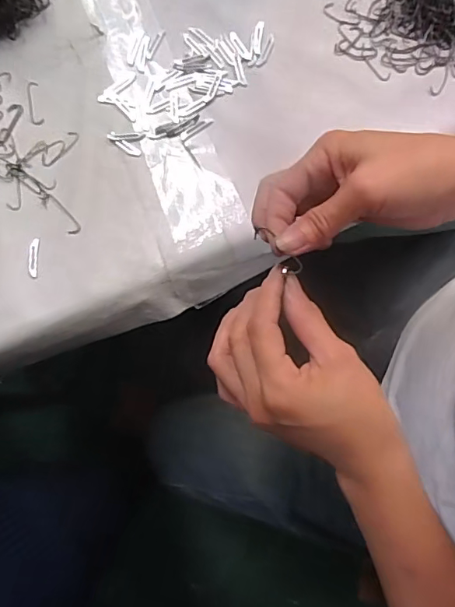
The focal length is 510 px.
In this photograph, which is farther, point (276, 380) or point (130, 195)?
point (130, 195)

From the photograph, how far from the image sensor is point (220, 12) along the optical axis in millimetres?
480

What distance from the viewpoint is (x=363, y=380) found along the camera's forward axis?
0.934 ft

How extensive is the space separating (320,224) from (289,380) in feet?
0.284

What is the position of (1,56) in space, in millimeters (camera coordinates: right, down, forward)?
(-215, -236, 476)

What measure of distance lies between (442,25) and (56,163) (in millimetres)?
377

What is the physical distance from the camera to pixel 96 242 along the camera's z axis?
1.445ft

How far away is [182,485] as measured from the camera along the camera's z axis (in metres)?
0.613

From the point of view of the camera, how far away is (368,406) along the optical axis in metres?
0.277

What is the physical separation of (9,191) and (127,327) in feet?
0.531

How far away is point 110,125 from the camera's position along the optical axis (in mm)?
465

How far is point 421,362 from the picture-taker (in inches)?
16.23

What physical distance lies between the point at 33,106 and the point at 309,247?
12.93 inches

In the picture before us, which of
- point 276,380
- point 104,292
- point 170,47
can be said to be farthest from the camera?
point 170,47

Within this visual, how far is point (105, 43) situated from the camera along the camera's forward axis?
477 mm

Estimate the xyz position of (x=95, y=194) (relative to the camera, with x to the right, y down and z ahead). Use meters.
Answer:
(-0.119, -0.099, 0.451)

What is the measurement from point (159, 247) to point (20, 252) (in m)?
0.122

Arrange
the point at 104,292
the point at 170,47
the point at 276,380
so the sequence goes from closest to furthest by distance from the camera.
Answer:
1. the point at 276,380
2. the point at 104,292
3. the point at 170,47

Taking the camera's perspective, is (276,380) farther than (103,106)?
No

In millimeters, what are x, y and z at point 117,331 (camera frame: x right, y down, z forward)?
(-101, 24, 461)

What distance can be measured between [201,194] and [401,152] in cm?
21.8

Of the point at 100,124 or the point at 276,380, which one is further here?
the point at 100,124

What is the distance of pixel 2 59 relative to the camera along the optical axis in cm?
47.5
